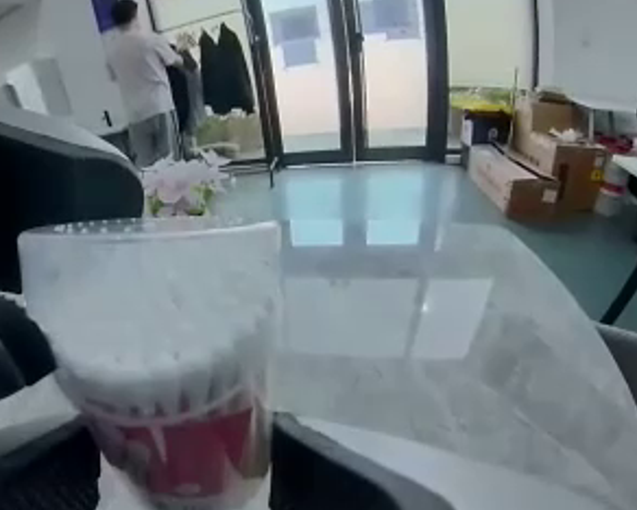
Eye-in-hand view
- What's the depth of point <271, 186> in this frame? Tell me briefly.
- I'd estimate 2.84 meters.
- Guess how far point <75, 42> is from the lens. Tell me briefly.
- 2.21 meters or so.
- Determine the additional camera distance of point <450, 116> over point <267, 9>. Tell me briefly.
- 0.47 meters more distance.
